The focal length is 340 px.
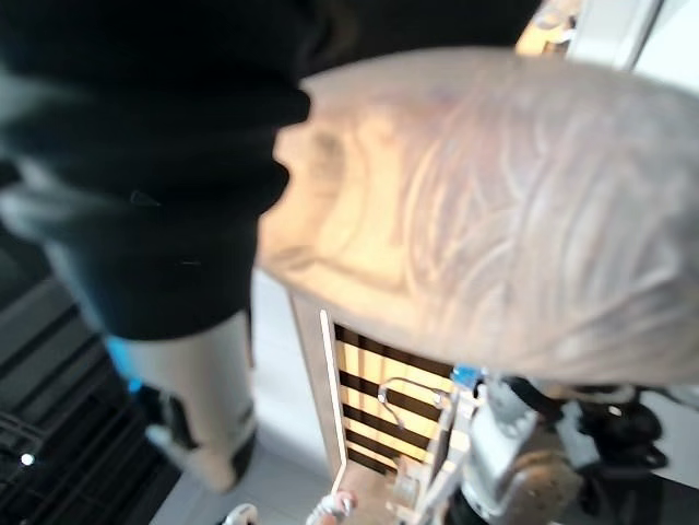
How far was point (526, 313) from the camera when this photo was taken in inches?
4.14

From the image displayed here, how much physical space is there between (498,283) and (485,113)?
0.048 metres

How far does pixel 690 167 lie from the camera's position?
8.7 centimetres

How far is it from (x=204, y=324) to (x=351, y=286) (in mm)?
60

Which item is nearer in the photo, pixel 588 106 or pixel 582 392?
pixel 588 106

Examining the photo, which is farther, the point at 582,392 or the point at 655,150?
the point at 582,392

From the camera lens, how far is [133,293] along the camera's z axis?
0.064 m

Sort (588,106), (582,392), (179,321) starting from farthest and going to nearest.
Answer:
(582,392), (588,106), (179,321)

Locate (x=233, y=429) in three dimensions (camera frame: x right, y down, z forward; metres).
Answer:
(-0.024, 0.036, 0.084)

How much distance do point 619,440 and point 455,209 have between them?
0.202m

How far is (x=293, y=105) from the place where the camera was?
60mm

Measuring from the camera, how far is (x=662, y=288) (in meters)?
0.092

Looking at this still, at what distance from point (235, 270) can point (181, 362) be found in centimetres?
2.2

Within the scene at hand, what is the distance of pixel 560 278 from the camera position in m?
0.098

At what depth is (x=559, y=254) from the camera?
0.315ft

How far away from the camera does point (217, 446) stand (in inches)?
3.23

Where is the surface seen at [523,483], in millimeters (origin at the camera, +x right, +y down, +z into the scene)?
(149, 159, 270)

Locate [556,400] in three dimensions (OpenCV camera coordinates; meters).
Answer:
(0.151, 0.082, 0.234)

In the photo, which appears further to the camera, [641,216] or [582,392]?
[582,392]

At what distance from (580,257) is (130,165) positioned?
10.8 centimetres

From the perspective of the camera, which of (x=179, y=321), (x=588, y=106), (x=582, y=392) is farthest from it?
(x=582, y=392)

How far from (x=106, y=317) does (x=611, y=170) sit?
126mm

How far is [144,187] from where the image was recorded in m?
0.054
